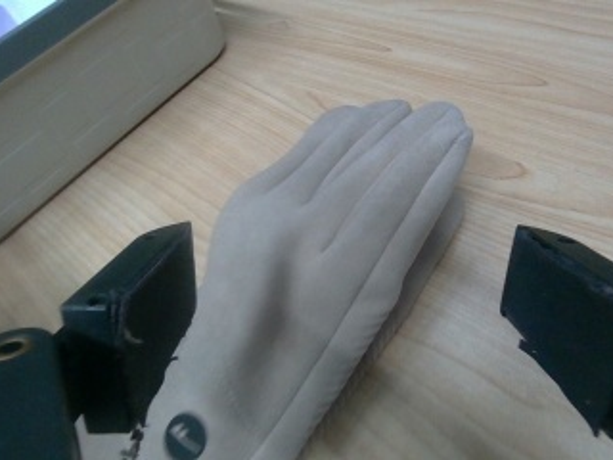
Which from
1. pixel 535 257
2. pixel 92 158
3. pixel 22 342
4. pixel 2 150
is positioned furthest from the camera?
pixel 92 158

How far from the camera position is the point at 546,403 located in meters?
0.140

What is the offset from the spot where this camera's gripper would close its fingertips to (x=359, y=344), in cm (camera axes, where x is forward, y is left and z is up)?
(3.0, -0.9, -3.3)

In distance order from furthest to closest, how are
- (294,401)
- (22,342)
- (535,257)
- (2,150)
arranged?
(2,150), (294,401), (535,257), (22,342)

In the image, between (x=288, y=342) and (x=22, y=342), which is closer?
(x=22, y=342)

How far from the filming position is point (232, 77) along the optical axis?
299 mm

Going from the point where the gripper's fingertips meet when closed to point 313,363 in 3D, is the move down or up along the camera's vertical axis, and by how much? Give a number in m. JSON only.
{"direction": "down", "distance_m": 0.038}

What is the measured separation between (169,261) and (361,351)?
0.082 m

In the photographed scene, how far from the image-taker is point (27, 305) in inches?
8.78

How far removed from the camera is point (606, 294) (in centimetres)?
7.0

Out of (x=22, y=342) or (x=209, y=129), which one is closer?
(x=22, y=342)

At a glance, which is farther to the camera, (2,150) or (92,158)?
(92,158)

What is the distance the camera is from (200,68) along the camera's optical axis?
30.7 centimetres

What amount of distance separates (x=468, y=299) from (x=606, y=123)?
0.383 ft

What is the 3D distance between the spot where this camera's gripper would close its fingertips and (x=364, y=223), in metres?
0.048

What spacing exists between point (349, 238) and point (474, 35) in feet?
0.607

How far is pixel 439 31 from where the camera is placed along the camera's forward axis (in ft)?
0.890

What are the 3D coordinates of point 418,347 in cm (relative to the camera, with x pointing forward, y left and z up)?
(16.1, -4.3, -4.6)

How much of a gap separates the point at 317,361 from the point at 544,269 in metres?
0.079

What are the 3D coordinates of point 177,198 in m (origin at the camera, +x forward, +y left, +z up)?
(0.242, 0.075, 0.018)

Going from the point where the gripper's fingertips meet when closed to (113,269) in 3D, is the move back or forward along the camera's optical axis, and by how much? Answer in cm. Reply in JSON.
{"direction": "back", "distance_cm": 3.5}

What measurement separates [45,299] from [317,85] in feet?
0.667

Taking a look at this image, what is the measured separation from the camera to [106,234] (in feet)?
0.785

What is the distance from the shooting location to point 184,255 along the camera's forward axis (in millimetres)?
93

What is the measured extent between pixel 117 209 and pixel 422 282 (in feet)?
0.594

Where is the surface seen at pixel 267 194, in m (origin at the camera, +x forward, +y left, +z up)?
(0.174, 0.016, 0.015)

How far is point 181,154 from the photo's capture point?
0.264m
